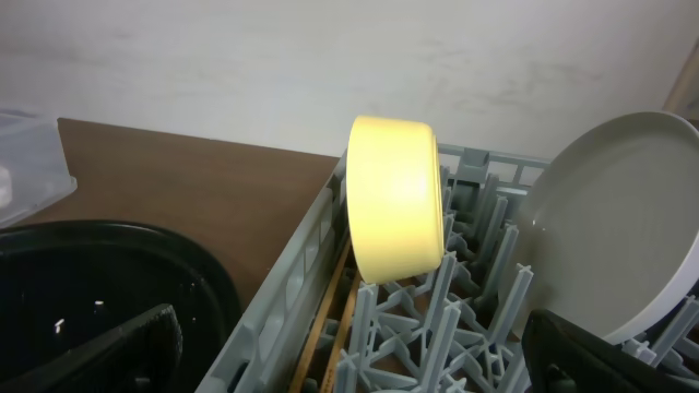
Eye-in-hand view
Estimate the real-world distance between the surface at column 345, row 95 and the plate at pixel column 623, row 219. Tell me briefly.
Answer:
My estimate is 43.8 cm.
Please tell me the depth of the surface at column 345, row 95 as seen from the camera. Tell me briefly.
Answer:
It's about 59.4 cm away.
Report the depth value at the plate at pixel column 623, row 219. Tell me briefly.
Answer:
I'd estimate 25.1 cm.
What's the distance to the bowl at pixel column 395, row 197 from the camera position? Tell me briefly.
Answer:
21.6 cm.
